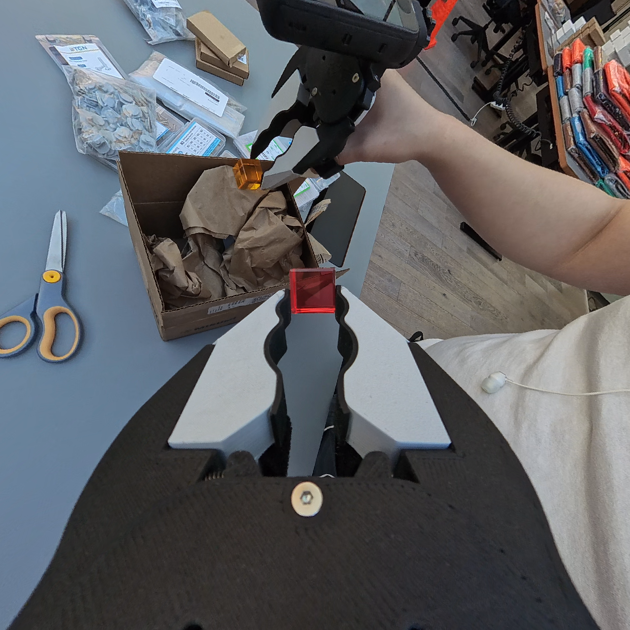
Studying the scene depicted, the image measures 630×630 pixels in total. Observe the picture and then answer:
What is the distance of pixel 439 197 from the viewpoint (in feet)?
7.419

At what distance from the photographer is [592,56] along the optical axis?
1.837m

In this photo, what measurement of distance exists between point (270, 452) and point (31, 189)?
49.0 cm

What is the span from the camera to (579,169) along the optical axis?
1.676 m

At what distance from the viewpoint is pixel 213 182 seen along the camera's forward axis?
31.0 cm

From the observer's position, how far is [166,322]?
27.5cm

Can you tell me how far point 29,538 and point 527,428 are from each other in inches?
20.27

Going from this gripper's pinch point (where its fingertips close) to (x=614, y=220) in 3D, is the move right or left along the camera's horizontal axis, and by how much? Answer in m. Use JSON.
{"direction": "right", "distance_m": 0.322}

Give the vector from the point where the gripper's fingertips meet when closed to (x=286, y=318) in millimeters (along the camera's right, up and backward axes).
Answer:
(-13, -16, 29)

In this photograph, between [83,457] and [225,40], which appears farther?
[225,40]

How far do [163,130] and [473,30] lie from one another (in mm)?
4793

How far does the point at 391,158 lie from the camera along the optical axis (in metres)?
0.273

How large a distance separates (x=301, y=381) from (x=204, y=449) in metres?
0.422

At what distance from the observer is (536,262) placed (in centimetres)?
32.9

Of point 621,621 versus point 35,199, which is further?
point 35,199

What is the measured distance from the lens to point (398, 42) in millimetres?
183

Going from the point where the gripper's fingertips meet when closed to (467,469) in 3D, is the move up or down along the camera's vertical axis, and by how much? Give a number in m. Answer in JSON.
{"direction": "down", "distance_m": 0.048}

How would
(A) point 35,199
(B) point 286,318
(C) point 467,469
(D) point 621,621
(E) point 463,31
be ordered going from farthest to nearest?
(E) point 463,31 → (A) point 35,199 → (D) point 621,621 → (B) point 286,318 → (C) point 467,469

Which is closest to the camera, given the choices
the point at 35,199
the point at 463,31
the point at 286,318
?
the point at 286,318

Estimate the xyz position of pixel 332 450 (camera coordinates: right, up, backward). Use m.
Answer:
(0.029, -0.229, -0.447)

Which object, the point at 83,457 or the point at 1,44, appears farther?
the point at 1,44

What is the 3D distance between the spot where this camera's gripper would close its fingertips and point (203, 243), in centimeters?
25.3

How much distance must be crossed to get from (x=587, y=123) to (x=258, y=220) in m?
2.359

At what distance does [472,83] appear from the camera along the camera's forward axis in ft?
10.564

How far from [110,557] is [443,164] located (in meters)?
0.351

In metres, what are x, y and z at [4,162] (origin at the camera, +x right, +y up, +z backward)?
(-0.409, 0.201, -0.348)

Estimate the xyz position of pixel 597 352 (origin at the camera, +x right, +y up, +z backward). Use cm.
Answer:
(24.3, -3.2, -22.7)
